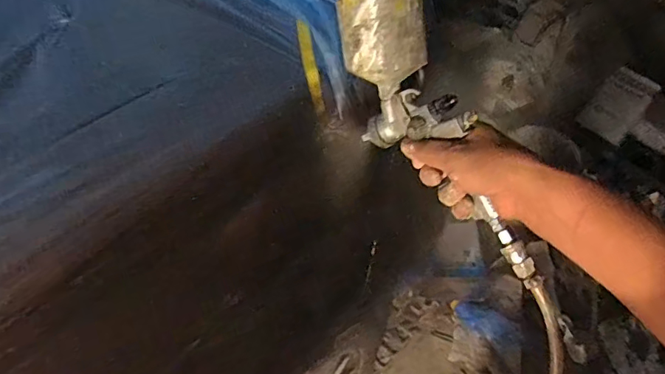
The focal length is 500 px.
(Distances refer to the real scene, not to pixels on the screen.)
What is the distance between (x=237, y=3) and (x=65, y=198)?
342 millimetres

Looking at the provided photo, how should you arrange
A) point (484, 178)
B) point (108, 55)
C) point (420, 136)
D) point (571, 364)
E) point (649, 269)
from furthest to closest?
point (571, 364)
point (108, 55)
point (420, 136)
point (484, 178)
point (649, 269)

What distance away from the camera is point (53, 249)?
51.7 centimetres

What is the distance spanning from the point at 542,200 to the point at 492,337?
3.647 ft

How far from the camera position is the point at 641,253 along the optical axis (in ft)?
1.205

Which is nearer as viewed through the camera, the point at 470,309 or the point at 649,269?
the point at 649,269

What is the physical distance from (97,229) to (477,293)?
1.157 meters

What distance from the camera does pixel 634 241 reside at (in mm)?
370

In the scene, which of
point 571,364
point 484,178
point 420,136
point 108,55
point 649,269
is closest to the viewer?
point 649,269

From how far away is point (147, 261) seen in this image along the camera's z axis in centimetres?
59.3

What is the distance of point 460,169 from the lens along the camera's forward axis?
0.457 metres

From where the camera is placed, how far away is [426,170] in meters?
0.506

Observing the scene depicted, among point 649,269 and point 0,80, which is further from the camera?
point 0,80

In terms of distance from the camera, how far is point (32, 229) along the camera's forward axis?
0.499 m

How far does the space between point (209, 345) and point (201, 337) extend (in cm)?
1.5

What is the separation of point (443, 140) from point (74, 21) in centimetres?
48.3

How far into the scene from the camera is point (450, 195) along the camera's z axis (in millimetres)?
489

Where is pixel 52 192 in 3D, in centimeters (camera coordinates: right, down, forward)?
(-25.1, 0.3, 50.9)

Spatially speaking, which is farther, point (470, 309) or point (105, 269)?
point (470, 309)

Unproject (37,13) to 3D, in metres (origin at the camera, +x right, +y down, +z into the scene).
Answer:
(-0.349, -0.211, 0.657)

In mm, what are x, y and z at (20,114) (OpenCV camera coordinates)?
(-296, -72, 537)

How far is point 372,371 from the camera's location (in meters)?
1.433

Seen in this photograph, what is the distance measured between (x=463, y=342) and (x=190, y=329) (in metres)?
1.023
